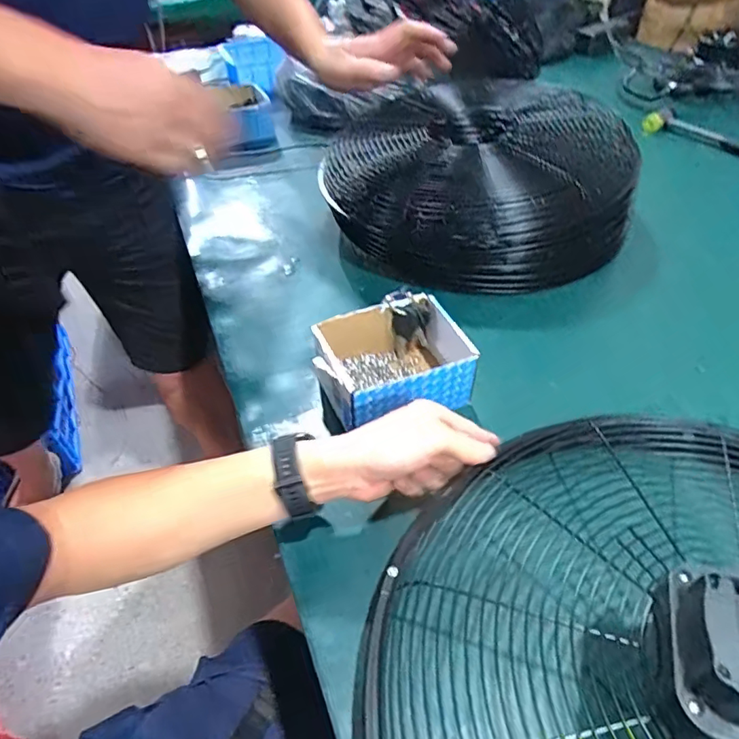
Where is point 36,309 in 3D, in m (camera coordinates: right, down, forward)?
(-0.465, -0.084, 0.737)

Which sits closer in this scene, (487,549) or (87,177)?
(487,549)

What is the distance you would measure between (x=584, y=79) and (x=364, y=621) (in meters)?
1.131

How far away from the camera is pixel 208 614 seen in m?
1.097

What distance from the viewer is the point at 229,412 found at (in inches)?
43.11

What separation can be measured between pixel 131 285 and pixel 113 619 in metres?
0.718

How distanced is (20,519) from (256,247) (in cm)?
49.2

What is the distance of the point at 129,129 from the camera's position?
46.4 centimetres

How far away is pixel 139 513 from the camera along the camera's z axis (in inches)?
15.38

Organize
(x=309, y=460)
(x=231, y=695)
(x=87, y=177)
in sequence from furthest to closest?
1. (x=87, y=177)
2. (x=231, y=695)
3. (x=309, y=460)

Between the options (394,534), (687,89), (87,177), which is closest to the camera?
(394,534)

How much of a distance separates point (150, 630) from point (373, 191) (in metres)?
0.980

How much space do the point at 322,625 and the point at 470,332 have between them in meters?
0.375

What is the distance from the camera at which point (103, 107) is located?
438mm

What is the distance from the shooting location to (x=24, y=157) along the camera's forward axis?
0.609 meters

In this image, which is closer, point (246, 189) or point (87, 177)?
point (87, 177)

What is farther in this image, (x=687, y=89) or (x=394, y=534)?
(x=687, y=89)

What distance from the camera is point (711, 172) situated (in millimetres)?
851

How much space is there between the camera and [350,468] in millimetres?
386

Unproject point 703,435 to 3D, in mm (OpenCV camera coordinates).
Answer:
(260, 52, 412)

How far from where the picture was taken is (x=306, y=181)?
89.3 cm

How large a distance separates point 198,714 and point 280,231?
0.595m

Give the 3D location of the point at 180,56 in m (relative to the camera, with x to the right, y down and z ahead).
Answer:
(-0.460, -0.762, 1.284)
